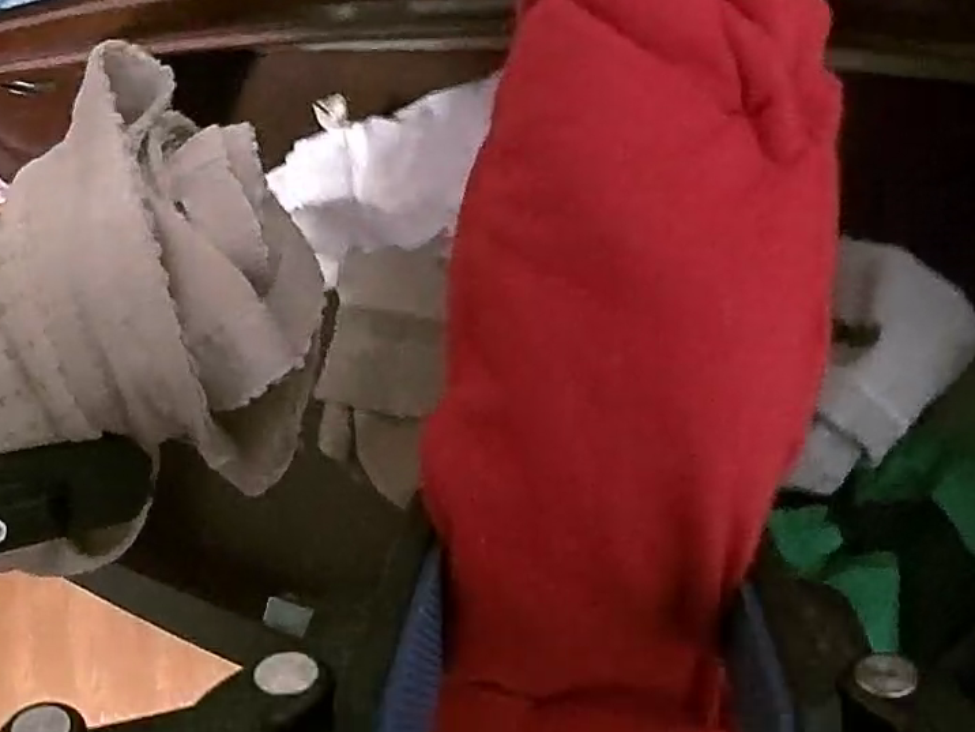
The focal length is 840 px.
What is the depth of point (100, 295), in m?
0.144
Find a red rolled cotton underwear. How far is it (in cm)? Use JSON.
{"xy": [637, 370], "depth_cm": 10.2}
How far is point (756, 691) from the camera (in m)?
0.088
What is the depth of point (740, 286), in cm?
10.2
